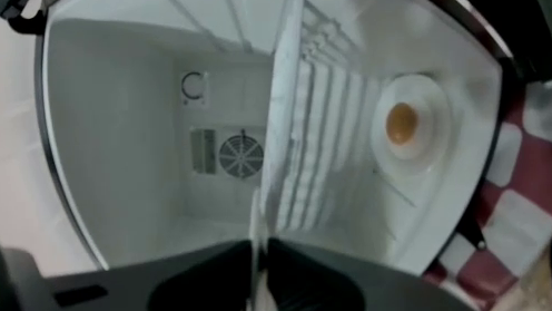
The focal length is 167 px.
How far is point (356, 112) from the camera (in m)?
0.273
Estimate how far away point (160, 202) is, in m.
0.263
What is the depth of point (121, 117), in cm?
16.3
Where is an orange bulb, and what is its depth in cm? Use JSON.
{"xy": [403, 124], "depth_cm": 18.1}
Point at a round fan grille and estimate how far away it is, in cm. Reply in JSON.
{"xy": [242, 155], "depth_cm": 29.4}
